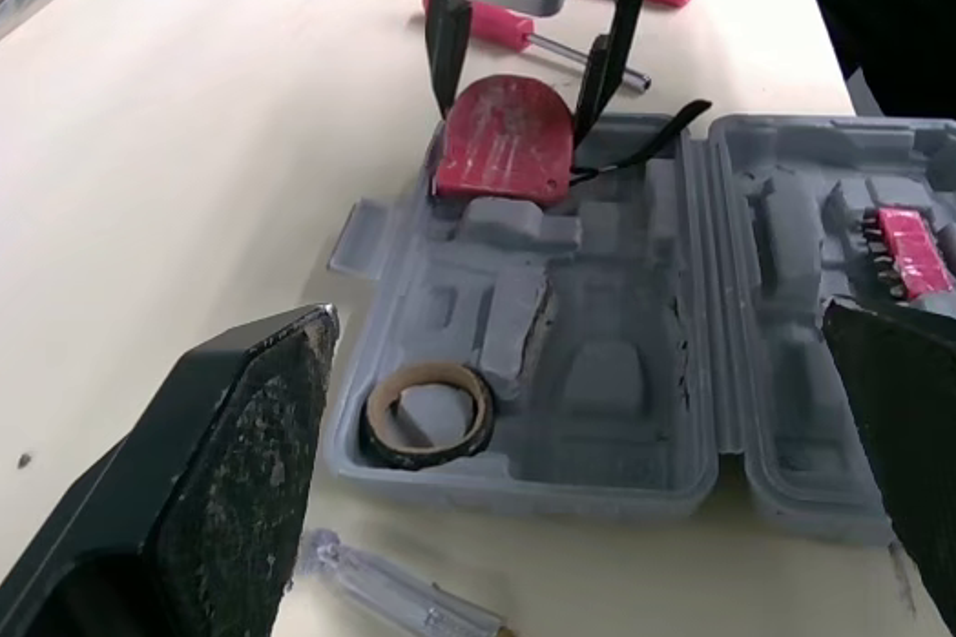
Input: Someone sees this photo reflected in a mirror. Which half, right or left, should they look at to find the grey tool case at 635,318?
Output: left
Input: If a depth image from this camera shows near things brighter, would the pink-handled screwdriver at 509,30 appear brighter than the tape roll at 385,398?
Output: no
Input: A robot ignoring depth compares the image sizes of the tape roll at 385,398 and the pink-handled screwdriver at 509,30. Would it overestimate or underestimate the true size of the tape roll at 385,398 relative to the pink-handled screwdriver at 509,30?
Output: overestimate
